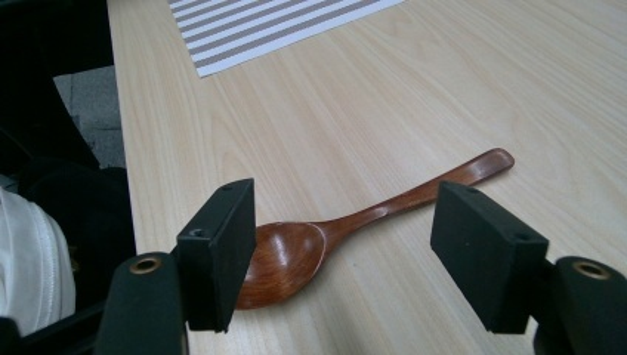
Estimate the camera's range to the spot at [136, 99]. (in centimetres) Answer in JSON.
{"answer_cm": 26.4}
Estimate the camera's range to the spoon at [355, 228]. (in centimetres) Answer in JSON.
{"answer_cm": 16.6}
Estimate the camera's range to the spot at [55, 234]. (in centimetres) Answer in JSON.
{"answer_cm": 23.4}
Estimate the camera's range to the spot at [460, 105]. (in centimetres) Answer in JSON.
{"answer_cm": 21.9}
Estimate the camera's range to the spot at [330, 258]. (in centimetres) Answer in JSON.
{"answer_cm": 16.9}
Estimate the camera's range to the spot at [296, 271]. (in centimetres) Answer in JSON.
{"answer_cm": 15.5}
